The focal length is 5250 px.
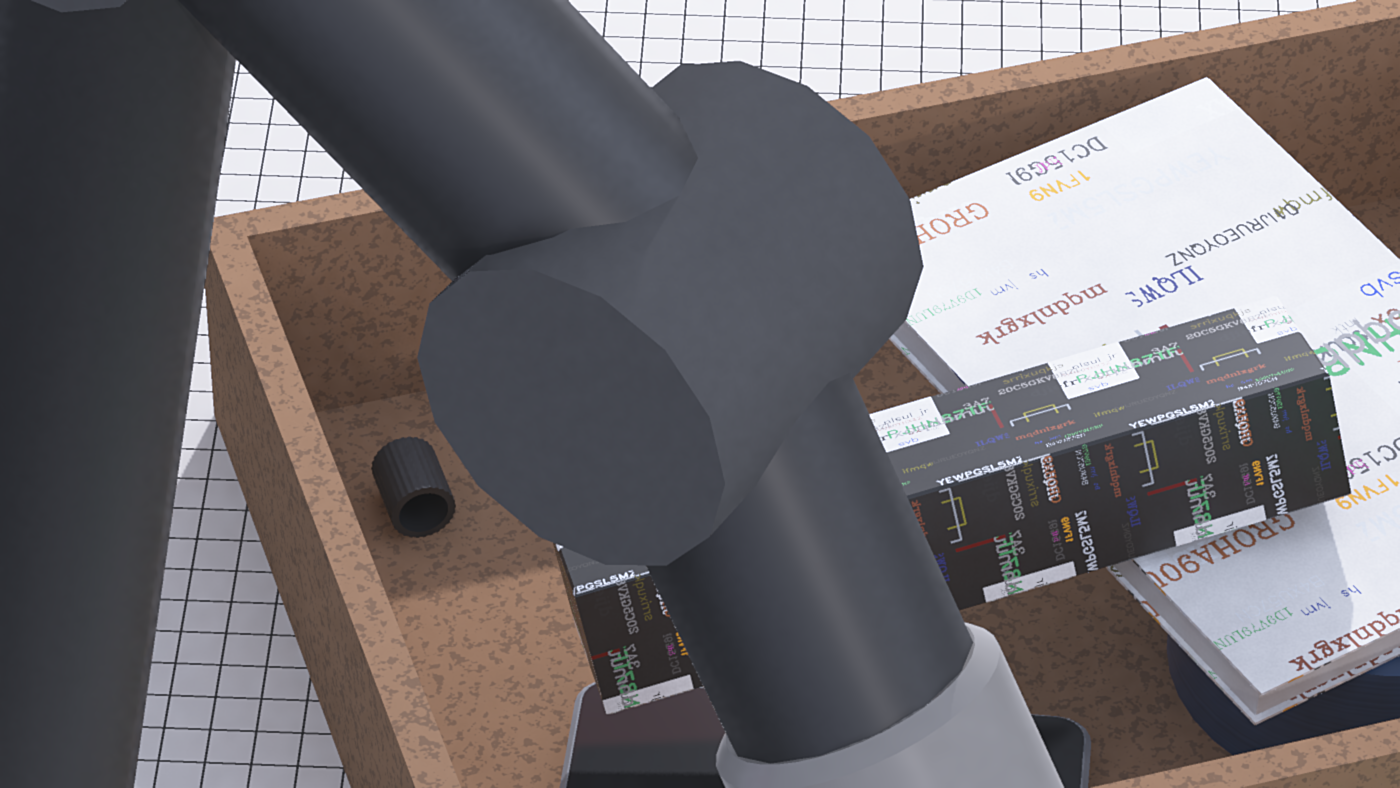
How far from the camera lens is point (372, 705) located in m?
1.38

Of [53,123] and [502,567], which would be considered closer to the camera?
[53,123]

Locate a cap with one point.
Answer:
(413, 487)

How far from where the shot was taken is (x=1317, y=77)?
1.59 m

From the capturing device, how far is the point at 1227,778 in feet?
4.41

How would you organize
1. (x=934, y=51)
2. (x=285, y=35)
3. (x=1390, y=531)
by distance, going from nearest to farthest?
(x=285, y=35) → (x=1390, y=531) → (x=934, y=51)

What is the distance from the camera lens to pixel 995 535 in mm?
1400

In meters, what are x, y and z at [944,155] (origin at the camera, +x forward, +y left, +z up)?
(1.568, -0.073, 0.071)

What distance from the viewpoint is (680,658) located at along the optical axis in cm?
139.8

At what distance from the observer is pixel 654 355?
30.64 inches

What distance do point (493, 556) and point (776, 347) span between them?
72.4 cm

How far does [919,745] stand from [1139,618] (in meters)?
0.68

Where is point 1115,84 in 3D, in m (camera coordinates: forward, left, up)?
(1.570, -0.124, 0.093)

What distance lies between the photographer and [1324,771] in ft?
4.43

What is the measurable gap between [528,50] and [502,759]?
682 mm

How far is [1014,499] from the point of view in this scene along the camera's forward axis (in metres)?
1.40

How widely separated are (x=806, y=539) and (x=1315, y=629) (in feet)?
2.01

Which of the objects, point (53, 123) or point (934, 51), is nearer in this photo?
point (53, 123)
